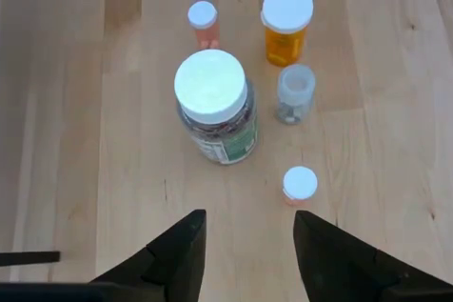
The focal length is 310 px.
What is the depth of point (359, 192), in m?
0.295
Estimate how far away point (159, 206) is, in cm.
31.3
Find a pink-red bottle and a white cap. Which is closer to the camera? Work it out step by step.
Pink-red bottle: pixel (204, 14), depth ≈ 28.5 cm
White cap: pixel (210, 86), depth ≈ 21.0 cm
Depths: 21.0 < 28.5
Closer to the camera: white cap
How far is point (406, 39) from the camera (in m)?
0.324
